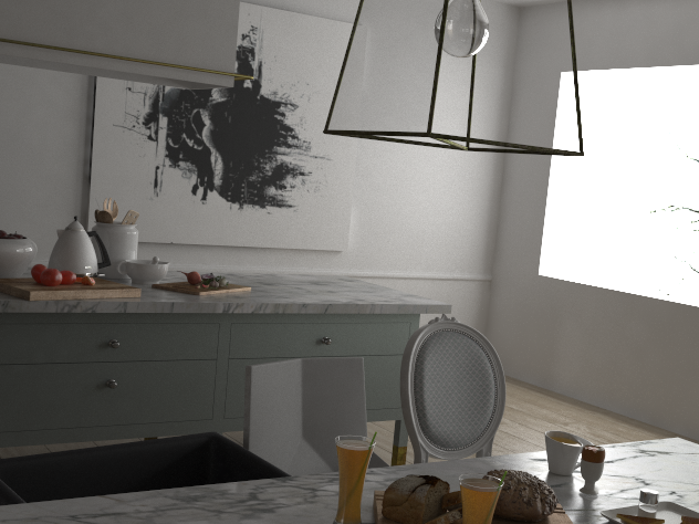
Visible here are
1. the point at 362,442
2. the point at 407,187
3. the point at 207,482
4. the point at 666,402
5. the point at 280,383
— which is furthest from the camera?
the point at 407,187

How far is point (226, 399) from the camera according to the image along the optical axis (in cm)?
356

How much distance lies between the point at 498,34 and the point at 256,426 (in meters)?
4.56

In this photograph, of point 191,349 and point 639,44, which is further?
point 639,44

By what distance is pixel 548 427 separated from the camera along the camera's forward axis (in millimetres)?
5019

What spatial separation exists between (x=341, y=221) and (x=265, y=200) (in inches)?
20.0

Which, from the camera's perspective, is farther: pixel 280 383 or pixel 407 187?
pixel 407 187

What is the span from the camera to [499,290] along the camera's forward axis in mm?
6448

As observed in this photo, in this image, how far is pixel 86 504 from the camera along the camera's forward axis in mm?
1744

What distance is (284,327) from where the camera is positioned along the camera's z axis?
3.65 metres

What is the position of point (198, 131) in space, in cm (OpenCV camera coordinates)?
(-80, -70, 531)

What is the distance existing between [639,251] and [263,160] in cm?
235

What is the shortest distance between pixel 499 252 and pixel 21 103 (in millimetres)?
3110

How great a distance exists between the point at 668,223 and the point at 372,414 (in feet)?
8.95

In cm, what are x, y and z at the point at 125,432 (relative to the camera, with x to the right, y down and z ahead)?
(-77, 59, 338)

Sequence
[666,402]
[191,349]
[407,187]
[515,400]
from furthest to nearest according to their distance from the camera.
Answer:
1. [407,187]
2. [515,400]
3. [666,402]
4. [191,349]

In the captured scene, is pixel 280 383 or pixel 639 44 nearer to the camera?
pixel 280 383

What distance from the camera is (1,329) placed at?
10.3ft

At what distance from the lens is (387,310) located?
376cm

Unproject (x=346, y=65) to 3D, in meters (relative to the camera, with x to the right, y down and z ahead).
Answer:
(0.00, -0.32, 1.62)

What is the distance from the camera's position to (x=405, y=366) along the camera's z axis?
267 centimetres

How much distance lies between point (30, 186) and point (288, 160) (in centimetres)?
140

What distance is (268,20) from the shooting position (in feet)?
17.8
